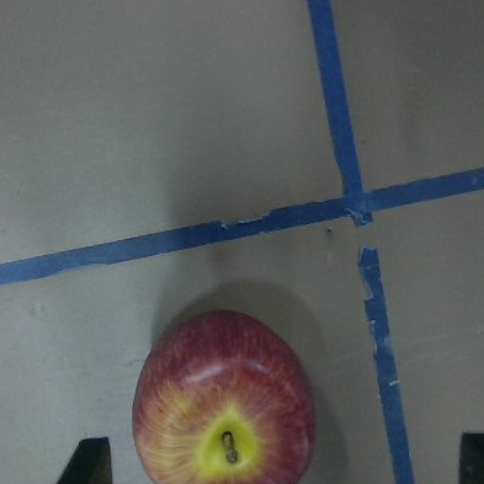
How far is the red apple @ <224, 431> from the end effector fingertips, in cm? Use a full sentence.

The straight-line distance between the gripper tips and the red apple @ <224, 431> is 6 centimeters.

